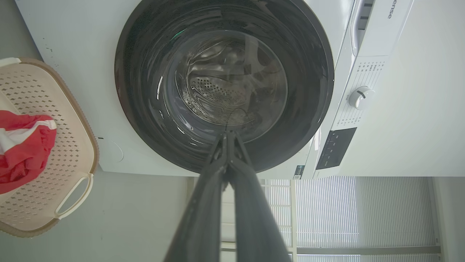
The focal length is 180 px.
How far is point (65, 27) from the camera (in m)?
0.377
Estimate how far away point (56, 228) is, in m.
0.490
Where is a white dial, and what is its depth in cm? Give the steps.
Position in the image: (360, 98)
Edge pixels: (355, 107), (368, 87)
Apparent size = √((368 - 355)² + (107 - 87)²) = 24 px
Real size ≈ 5.7 cm
Distance = focal length · real size / apparent size = 180 · 5.7 / 24 = 42.8 cm
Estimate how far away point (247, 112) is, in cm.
52.0
